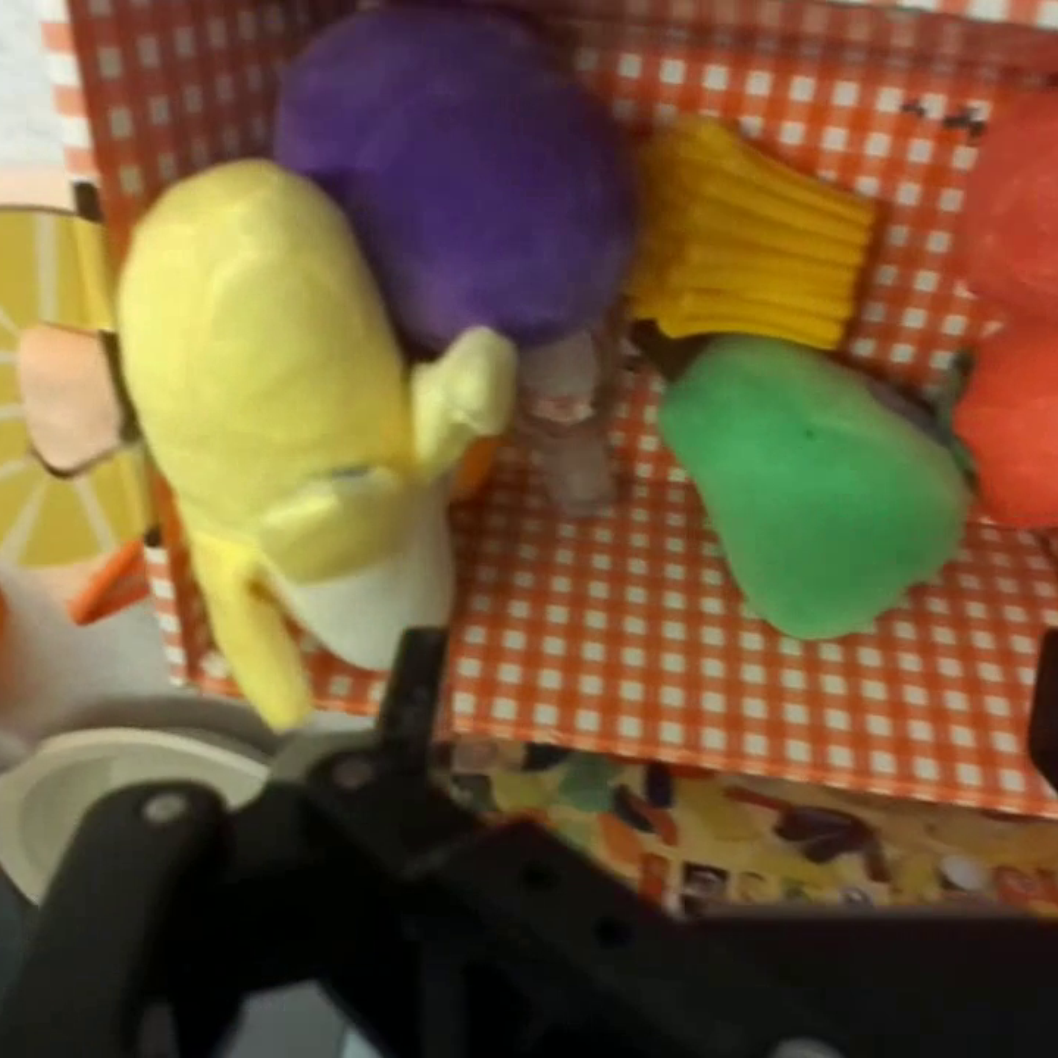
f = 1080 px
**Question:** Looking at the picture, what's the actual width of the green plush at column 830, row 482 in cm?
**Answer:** ~5 centimeters

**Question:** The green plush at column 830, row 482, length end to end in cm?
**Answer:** ~8 centimeters

